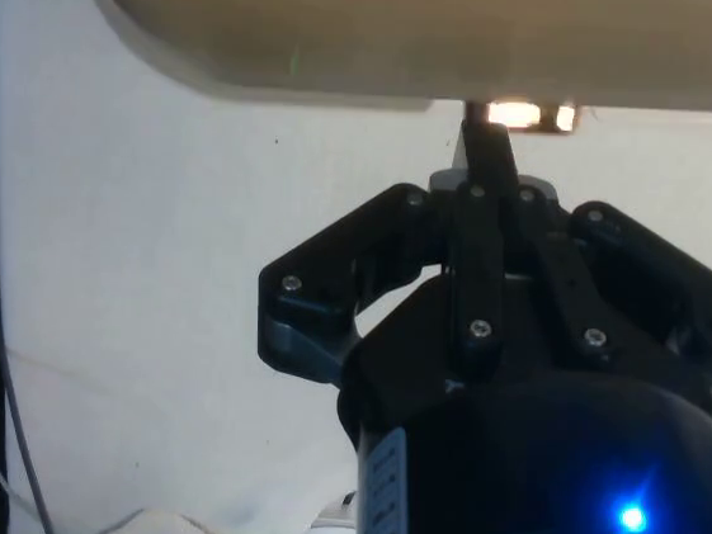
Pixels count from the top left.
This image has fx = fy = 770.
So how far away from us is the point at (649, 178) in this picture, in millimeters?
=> I'd say 550 mm.
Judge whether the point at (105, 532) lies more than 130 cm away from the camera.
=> nope
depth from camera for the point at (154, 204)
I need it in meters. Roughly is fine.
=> Maybe 0.55 m.
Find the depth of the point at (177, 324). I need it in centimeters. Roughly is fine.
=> Approximately 63 cm.
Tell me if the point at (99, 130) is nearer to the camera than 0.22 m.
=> nope
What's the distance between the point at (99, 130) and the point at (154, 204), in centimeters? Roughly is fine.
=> About 7 cm apart.
